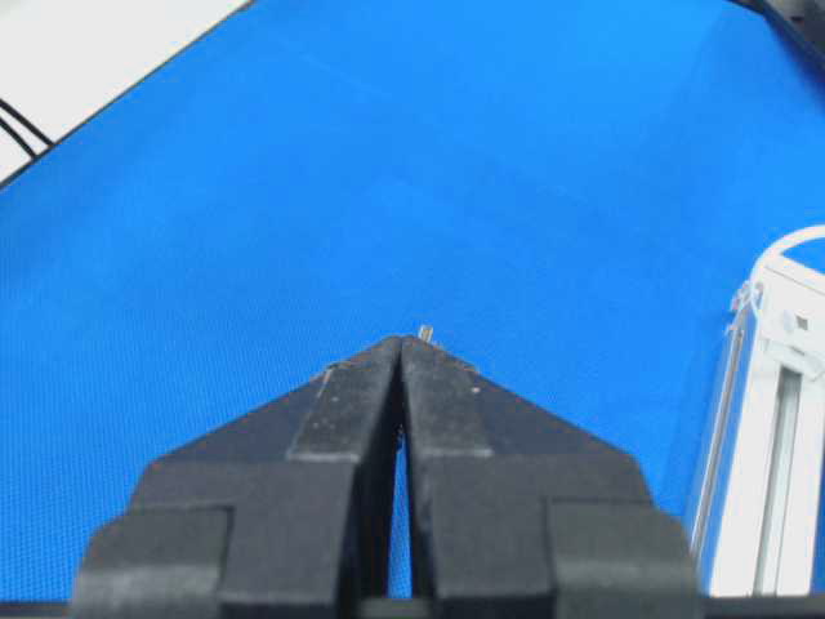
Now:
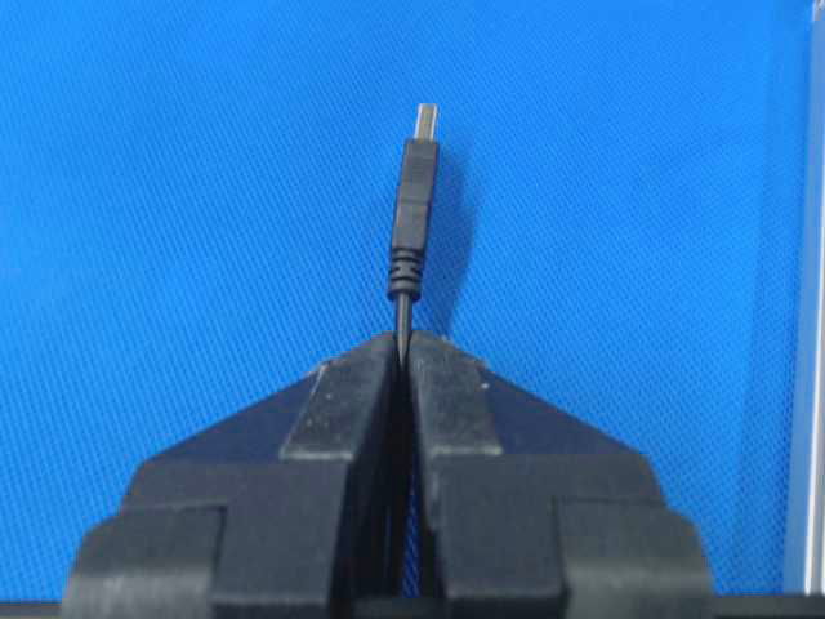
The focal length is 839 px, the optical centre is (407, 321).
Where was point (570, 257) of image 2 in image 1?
hidden
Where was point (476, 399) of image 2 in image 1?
on the gripper
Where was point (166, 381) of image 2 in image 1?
hidden
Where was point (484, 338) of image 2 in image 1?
hidden
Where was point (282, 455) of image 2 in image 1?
on the gripper
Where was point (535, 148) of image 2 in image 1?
[530, 387]
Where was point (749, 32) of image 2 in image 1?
[682, 342]
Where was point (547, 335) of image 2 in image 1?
hidden
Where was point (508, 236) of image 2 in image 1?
hidden
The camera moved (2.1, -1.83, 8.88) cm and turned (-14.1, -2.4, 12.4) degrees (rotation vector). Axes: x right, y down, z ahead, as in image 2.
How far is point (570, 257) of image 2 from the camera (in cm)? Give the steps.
Match in image 1: hidden, so can't triangulate
Depth by eye ≈ 17.8 cm
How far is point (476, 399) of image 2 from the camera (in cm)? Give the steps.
Match in image 1: it moves with the camera, so can't triangulate
Depth by eye ≈ 11.6 cm
